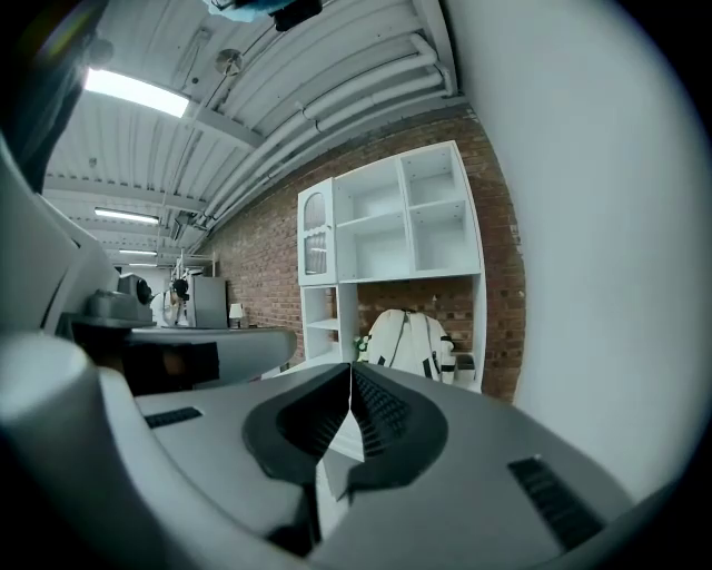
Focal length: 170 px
So how far away from us is the backpack near (415, 344) in this picture? Round it.
25 in.
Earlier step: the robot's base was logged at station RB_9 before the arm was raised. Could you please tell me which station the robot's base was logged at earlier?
The robot's base was logged at station RB_9.
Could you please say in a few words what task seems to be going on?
Possibly approaching the pale bag
Distance, the spot at (224, 298) to the backpack near (415, 344)? Round it.
110 in.
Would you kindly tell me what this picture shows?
A wide-angle view past a robot gripper shows a white shelving unit with a pale bag in front of a brick wall, under a white ceiling with pipes and lights.
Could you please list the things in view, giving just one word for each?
Gripper, shelves, cabinet, backpack, bricks, pipes, lights, lamp, wall
What's the distance from my viewpoint to the spot at (224, 298)? Round it.
88 in.
